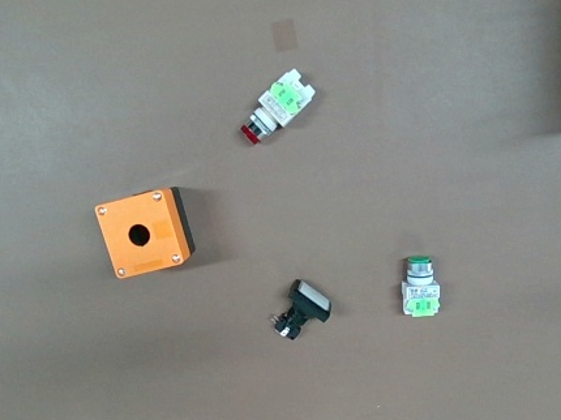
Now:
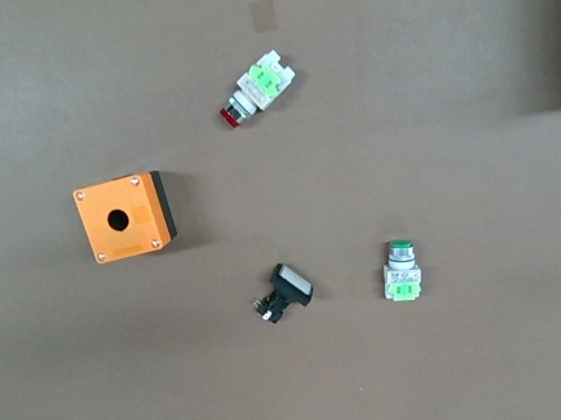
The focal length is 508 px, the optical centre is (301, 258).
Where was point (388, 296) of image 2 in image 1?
[406, 312]
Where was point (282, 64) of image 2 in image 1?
[303, 82]
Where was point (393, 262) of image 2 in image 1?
[411, 278]
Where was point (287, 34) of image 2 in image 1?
[307, 53]
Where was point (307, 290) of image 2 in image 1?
[325, 306]
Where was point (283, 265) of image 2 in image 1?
[302, 281]
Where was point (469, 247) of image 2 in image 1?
[486, 263]
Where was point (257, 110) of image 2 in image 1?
[278, 126]
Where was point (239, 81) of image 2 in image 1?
[260, 98]
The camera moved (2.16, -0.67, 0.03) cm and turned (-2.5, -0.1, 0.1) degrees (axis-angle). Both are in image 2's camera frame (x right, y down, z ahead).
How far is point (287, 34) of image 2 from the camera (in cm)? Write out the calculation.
In image 1: (307, 53)
Lens distortion: small
With the camera's turn undone = (307, 53) rotated by (2.5, 0.1, -0.1) degrees = (308, 27)
Parallax in x = 308 - 287 = 21 px
Pixels from centre = 308 - 301 = 7 px
Depth = (focal length * move right - pixels from centre * move ahead) / parallax = (508 * 2.16 - 7 * 0.03) / 21 = (1097.28 - 0.21) / 21 = 1097.07 / 21 = 52.2 cm
